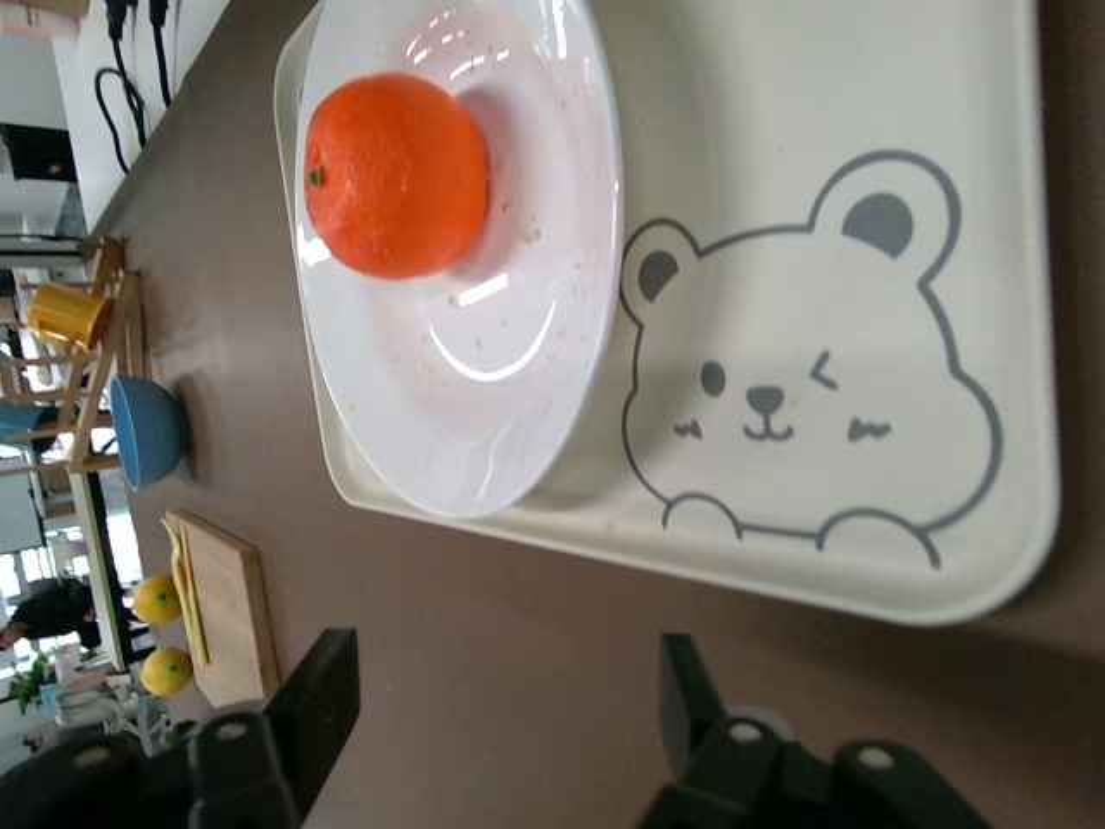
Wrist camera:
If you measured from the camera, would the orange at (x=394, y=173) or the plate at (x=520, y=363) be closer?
The orange.
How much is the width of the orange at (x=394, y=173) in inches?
2.4 inches.
